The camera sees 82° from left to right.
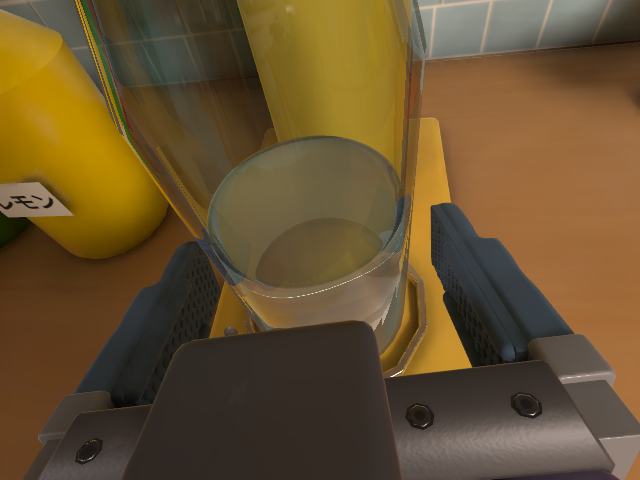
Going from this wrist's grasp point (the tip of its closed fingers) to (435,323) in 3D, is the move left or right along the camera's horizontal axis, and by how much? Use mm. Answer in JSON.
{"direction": "right", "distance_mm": 64}

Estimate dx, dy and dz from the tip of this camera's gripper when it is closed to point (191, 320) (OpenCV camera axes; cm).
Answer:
(-4.6, 2.5, -2.5)

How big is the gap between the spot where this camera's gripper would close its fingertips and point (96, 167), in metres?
0.167

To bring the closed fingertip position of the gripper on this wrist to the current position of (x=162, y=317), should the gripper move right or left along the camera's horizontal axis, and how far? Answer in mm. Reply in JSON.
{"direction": "left", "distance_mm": 49}

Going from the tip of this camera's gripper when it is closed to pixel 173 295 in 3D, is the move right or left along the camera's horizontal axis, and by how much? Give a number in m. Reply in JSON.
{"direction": "left", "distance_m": 0.049}

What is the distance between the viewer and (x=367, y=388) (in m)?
0.045

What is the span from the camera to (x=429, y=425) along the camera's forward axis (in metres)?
0.062

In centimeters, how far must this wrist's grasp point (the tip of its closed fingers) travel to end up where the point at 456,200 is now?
15.0

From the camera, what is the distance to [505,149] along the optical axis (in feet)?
0.944

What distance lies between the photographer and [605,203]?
24.6cm

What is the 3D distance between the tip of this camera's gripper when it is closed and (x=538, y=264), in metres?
0.152

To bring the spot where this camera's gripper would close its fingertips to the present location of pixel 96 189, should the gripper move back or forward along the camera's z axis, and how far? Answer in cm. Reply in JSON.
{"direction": "forward", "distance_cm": 8.1}

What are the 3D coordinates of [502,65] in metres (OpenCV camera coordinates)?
(0.175, -0.168, 0.353)

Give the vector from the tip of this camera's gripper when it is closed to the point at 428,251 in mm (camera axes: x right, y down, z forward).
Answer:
(68, 3, 70)

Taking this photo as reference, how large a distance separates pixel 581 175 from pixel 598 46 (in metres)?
0.180

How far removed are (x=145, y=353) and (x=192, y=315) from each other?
3.3 cm

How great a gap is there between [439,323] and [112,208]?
0.739 feet

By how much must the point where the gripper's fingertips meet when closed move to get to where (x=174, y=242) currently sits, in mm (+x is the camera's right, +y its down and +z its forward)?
(-111, -3, 124)

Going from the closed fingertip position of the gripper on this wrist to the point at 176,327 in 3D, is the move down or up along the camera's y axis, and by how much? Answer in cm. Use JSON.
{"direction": "down", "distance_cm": 2.5}

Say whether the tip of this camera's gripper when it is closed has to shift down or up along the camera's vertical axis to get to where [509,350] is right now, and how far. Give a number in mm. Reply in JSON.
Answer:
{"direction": "down", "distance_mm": 21}
